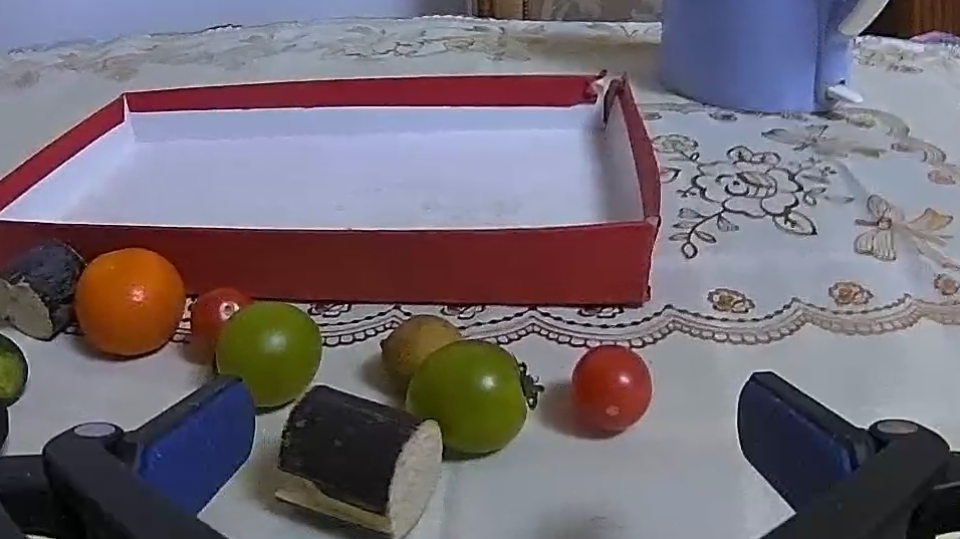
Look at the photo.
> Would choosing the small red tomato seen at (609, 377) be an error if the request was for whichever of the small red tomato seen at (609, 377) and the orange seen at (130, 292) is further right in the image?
no
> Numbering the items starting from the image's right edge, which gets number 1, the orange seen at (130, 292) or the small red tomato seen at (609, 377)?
the small red tomato
